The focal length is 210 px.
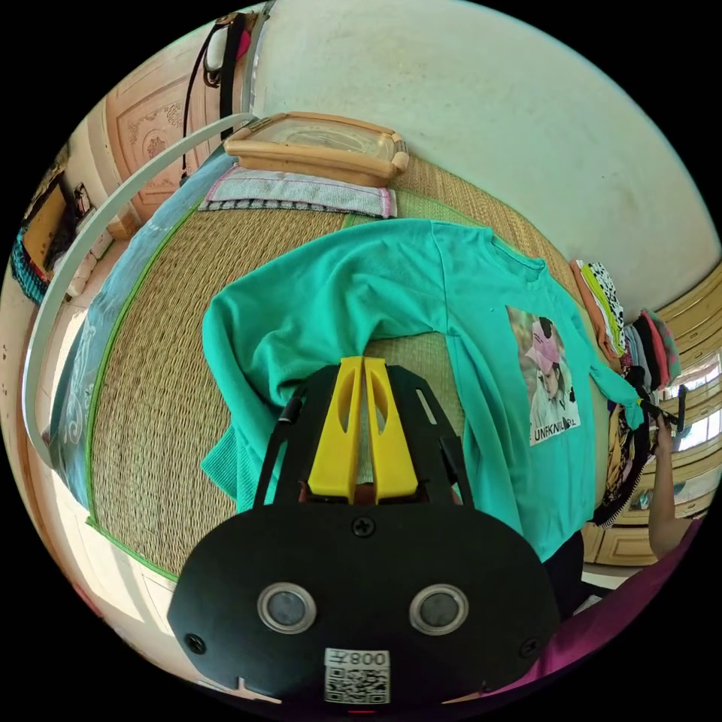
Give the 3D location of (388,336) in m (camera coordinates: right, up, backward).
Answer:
(0.031, 0.038, -0.259)

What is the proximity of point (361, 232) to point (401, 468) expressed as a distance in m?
0.324

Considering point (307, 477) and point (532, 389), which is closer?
point (307, 477)

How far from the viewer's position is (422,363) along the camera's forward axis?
0.268 meters

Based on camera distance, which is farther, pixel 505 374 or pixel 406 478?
pixel 505 374

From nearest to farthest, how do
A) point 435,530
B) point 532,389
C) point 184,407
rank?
point 435,530
point 184,407
point 532,389

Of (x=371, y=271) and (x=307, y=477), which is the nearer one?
(x=307, y=477)

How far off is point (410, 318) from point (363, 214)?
219mm

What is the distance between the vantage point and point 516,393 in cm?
30.0

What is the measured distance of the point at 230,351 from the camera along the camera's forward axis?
17.6cm

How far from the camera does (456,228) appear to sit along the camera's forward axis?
0.353 m

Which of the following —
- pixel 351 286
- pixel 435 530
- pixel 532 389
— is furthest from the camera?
pixel 532 389

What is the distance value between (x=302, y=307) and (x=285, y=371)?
0.090m

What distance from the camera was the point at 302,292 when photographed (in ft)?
0.790

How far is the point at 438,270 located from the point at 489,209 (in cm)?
45.8

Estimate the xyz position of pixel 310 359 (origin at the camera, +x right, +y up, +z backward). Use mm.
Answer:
(-52, 7, -204)

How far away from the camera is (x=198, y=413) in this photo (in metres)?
0.184

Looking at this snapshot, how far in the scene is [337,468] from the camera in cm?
6.6

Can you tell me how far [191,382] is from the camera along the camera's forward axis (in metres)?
0.189

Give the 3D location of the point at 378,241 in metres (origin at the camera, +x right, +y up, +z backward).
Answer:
(0.024, 0.195, -0.295)

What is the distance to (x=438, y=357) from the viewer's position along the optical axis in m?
0.277

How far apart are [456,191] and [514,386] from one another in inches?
21.89

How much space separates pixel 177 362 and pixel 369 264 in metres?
0.276
